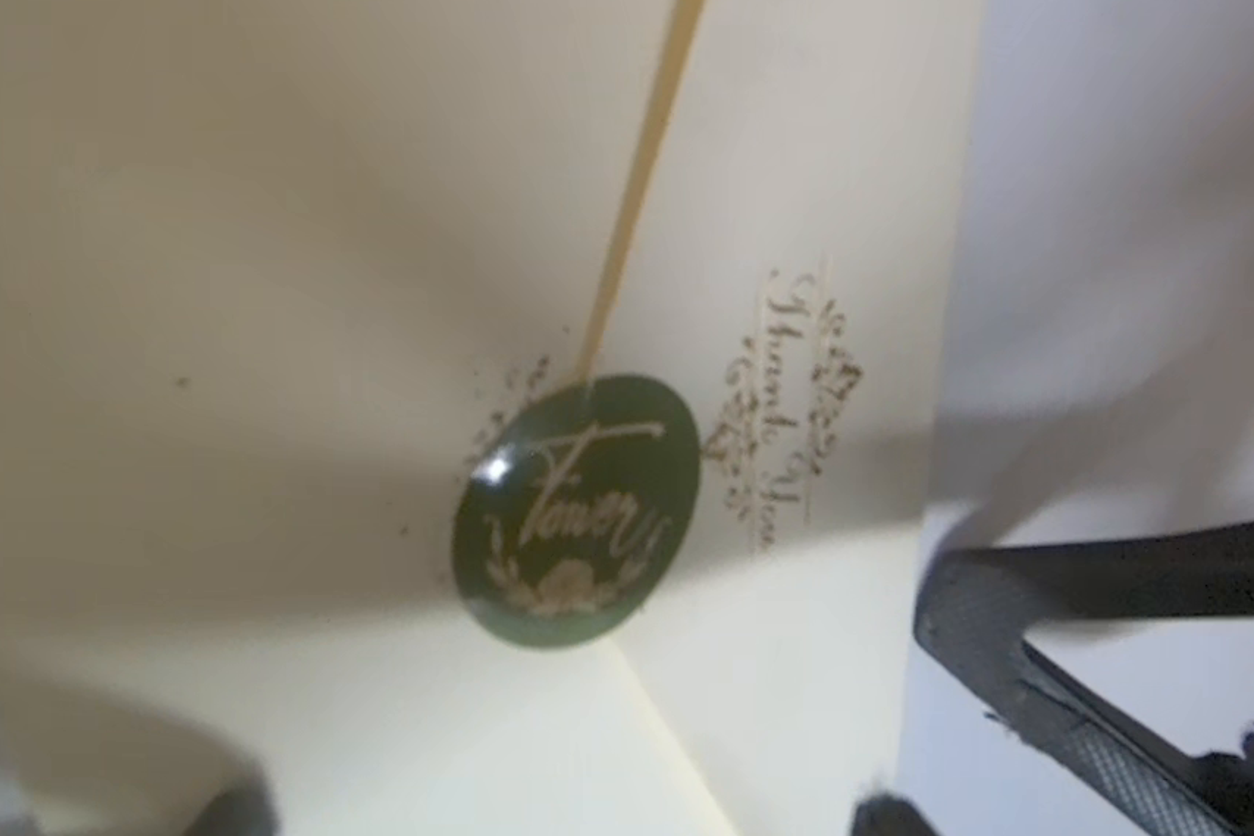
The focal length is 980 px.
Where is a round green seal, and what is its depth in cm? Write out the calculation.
Pixel: (573, 519)
Edge pixels: (486, 625), (671, 391)
Size in the image = sqrt((671 - 486)^2 + (625 - 391)^2) = 298 px
Real size ≈ 3.1 cm
Distance = focal length * real size / size in the image = 980 * 3.1 / 298 = 10.2 cm
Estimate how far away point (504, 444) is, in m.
0.098
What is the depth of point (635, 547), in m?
0.112
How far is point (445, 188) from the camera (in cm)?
8.5
